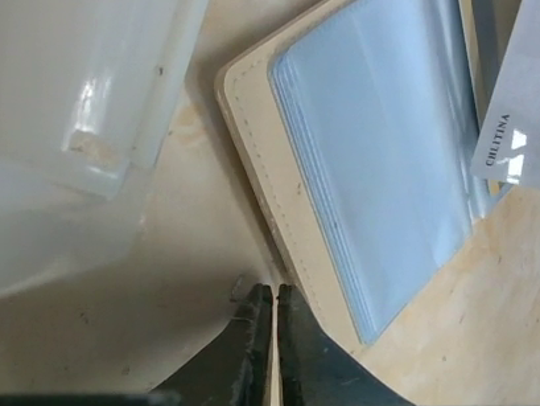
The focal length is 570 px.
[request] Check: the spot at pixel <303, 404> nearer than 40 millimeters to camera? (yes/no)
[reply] No
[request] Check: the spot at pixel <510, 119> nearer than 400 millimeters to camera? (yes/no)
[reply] Yes
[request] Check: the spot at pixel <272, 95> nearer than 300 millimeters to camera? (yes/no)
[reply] Yes
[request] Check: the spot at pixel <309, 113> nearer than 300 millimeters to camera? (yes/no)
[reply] Yes
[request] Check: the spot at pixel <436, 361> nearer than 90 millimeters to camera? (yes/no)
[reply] No
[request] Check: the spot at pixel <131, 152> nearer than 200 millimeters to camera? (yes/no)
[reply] Yes
